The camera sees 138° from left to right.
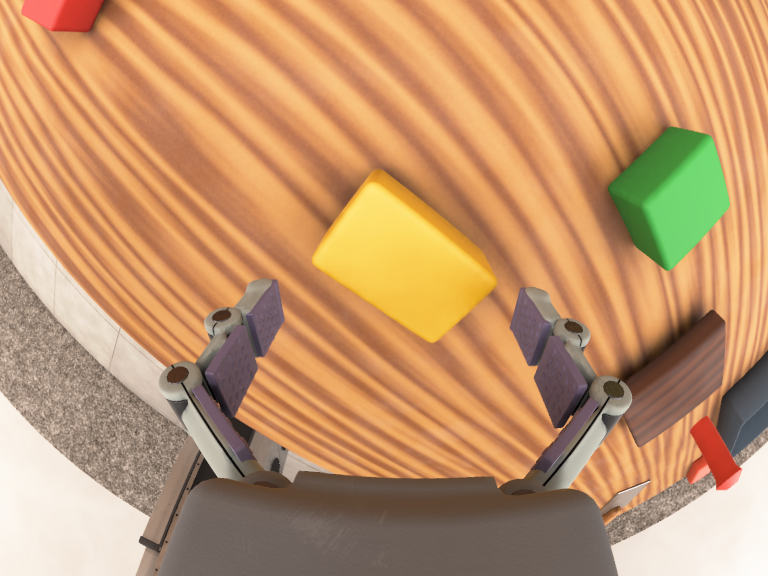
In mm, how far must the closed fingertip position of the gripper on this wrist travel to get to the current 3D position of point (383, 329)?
66

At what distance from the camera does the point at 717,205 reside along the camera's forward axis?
4.11 inches

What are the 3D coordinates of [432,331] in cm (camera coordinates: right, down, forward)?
(2.4, 2.1, 15.4)

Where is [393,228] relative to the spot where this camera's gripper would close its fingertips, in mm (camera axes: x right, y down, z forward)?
(-3, -31, -11)

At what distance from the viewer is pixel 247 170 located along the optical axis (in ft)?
0.51

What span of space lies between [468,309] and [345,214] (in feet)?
0.23

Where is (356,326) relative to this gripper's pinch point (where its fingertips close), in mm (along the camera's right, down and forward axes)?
(-24, 18, 63)

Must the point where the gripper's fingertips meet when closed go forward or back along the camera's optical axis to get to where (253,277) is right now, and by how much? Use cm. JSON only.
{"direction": "forward", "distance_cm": 4.8}

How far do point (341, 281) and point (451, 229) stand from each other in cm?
5.8

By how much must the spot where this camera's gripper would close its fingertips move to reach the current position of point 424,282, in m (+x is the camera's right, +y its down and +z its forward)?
(0.012, -0.009, 0.001)

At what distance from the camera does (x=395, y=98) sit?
134 mm

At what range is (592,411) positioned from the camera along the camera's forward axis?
72mm

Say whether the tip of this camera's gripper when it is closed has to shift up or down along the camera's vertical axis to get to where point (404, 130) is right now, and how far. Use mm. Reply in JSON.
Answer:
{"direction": "up", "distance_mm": 83}

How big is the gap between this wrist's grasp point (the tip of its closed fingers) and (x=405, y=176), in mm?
64

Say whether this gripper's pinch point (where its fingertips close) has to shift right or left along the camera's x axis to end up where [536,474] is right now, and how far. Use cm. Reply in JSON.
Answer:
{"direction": "right", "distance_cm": 3.2}

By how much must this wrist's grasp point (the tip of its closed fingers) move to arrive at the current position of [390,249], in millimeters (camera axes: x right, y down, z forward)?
(-4, -23, -7)

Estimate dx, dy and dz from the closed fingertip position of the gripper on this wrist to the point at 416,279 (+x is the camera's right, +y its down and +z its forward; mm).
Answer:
(8, -11, 0)

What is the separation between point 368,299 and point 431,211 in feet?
0.17

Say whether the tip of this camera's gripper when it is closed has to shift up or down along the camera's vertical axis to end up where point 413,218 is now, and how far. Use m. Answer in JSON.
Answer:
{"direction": "up", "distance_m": 0.035}

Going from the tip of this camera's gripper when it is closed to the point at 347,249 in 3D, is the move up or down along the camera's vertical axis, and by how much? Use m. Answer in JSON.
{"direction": "up", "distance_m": 0.023}
